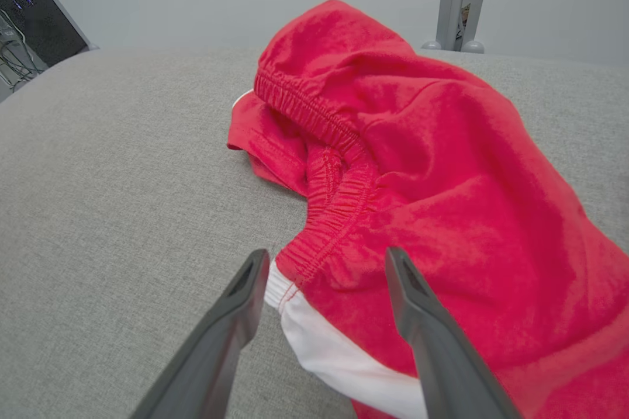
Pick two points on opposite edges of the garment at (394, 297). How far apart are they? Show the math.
Real span ≈ 13.4 cm
Endpoints: (305, 369), (554, 170)
Span in the image = √((554 − 305)² + (369 − 170)²) = 319 px
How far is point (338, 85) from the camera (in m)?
0.170
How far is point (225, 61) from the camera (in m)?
0.341
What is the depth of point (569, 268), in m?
0.113
